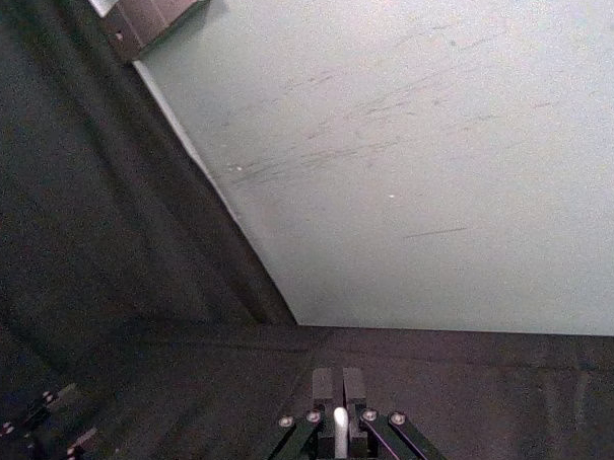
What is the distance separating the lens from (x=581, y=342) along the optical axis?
352 mm

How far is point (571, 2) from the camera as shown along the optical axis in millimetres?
467

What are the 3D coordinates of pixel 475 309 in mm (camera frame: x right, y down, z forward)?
(335, 159, 789)

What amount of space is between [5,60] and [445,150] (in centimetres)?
81.7

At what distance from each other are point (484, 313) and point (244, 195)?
573 mm

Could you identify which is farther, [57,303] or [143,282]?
[143,282]

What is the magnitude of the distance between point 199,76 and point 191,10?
12.9 cm

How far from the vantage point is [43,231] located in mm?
799

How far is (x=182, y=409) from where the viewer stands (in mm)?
538

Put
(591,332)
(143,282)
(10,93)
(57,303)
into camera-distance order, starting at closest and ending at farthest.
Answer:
1. (591,332)
2. (10,93)
3. (57,303)
4. (143,282)

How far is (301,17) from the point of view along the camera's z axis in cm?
63.1

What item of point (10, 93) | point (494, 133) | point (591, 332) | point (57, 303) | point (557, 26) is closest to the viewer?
point (557, 26)

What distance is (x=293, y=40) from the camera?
65.8cm

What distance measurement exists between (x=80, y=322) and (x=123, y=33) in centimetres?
60.2

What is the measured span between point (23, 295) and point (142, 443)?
1.502 feet

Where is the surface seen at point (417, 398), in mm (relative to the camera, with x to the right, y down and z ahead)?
(108, 165, 386)

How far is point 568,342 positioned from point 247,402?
356mm

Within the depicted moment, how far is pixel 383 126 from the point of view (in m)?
0.67

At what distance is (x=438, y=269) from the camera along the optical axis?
778 millimetres

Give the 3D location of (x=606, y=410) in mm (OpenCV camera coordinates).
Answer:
(227, 138, 299)

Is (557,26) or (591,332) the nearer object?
(557,26)

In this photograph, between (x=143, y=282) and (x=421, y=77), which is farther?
(x=143, y=282)

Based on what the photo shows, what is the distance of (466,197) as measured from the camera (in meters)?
0.67
